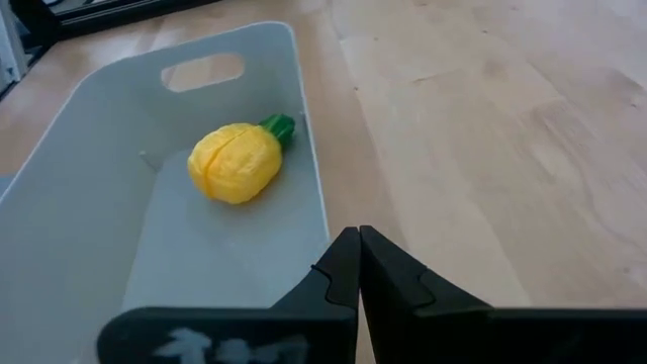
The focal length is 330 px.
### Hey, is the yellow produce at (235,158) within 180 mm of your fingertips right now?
Yes.

